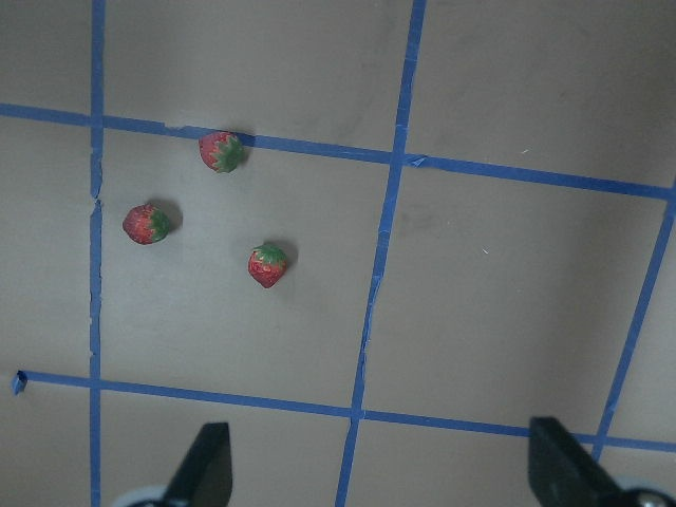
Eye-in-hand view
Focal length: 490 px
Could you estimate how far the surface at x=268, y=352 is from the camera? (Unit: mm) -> Around 442 millimeters.
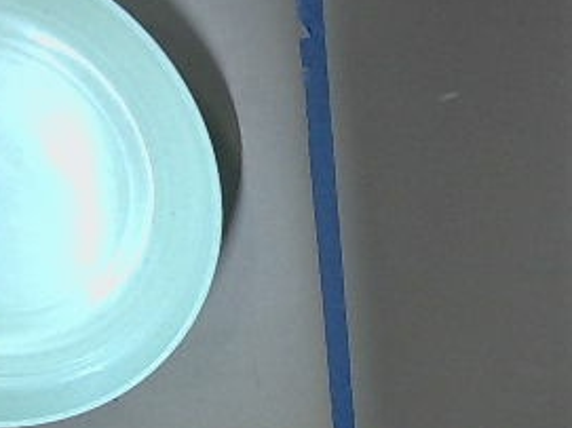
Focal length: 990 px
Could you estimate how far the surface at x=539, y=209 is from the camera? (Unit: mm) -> Around 396 millimeters.
